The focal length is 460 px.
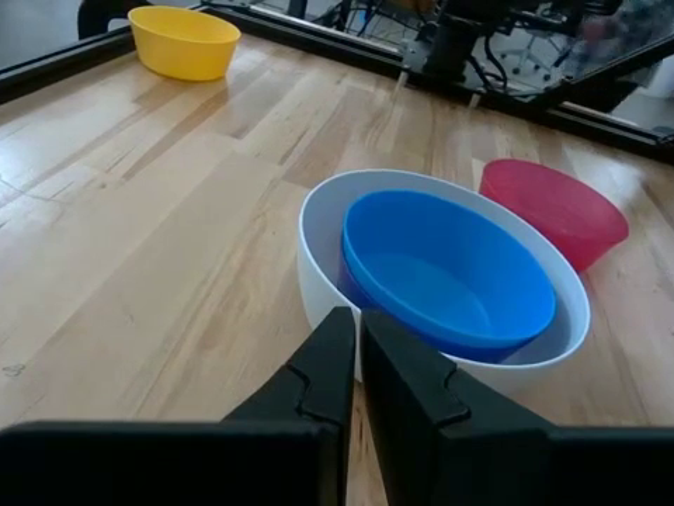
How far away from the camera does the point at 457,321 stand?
0.278m

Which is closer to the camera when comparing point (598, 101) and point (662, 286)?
point (662, 286)

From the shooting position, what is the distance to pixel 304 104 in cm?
52.7

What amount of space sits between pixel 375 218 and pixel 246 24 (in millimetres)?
546

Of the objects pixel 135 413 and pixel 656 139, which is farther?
pixel 656 139

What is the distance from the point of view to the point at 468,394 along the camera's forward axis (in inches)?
2.56

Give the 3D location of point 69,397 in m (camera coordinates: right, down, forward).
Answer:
(-0.119, 0.064, 0.195)

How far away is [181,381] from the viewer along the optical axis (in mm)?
215

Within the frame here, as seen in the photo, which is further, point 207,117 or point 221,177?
point 207,117

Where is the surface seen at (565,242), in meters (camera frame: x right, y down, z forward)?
(0.177, -0.008, 0.359)

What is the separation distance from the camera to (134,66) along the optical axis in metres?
0.498

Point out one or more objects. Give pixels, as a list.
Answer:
- white bowl [320,246]

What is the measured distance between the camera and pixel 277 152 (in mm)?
417

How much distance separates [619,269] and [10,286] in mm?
459

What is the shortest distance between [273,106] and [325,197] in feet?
0.884

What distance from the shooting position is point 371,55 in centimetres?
69.0

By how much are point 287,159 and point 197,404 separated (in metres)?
0.256

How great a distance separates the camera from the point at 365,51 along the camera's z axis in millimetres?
705
